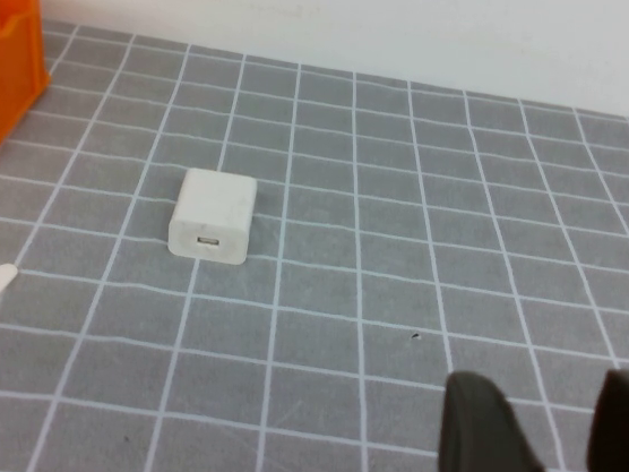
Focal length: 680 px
Operator: I need the width of the white charger block near (210, 222). In millimeters, please. Leave out the unit.
Robot: 44
